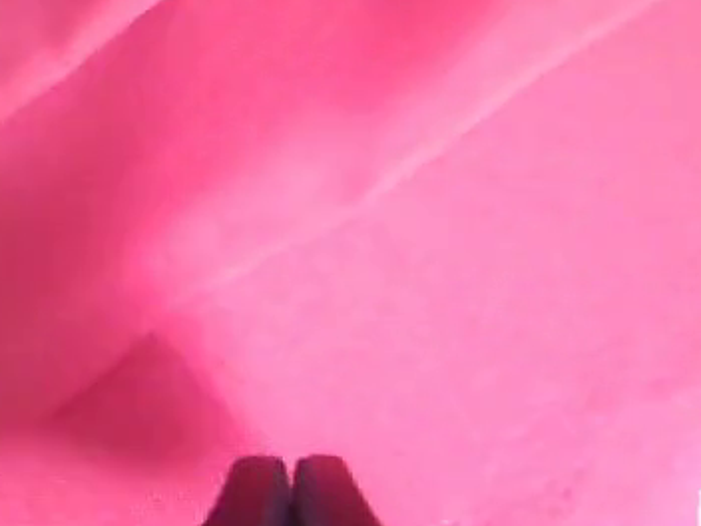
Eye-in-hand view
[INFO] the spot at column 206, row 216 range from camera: 133 millimetres
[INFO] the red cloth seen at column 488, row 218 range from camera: 143 millimetres
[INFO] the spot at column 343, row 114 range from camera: 134 millimetres
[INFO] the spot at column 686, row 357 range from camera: 155 millimetres
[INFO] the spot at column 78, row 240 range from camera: 130 millimetres
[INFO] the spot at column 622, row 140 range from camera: 145 millimetres
